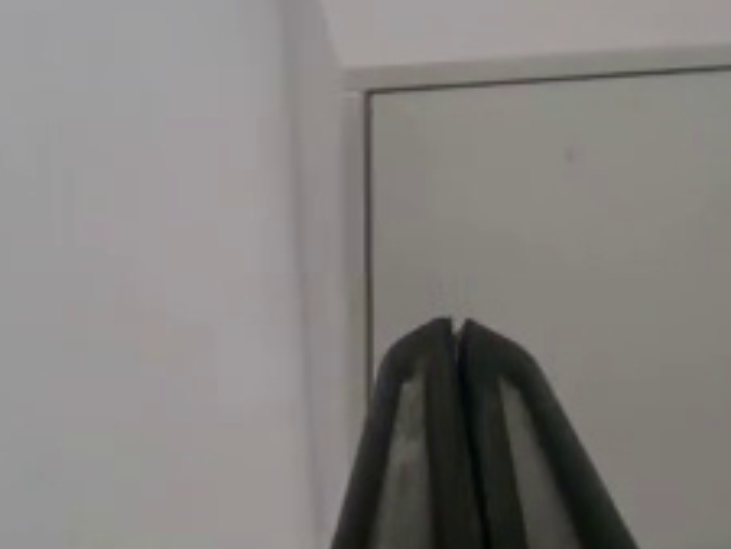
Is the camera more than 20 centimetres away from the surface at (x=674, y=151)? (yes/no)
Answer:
yes
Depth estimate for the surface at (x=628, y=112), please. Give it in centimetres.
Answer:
43.4 centimetres
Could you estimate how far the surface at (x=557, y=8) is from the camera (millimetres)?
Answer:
449 millimetres
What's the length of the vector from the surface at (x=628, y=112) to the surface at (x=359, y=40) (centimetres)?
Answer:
11.1 centimetres
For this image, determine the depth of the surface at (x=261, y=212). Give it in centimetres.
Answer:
77.5 centimetres
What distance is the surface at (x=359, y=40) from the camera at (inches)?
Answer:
16.4 inches
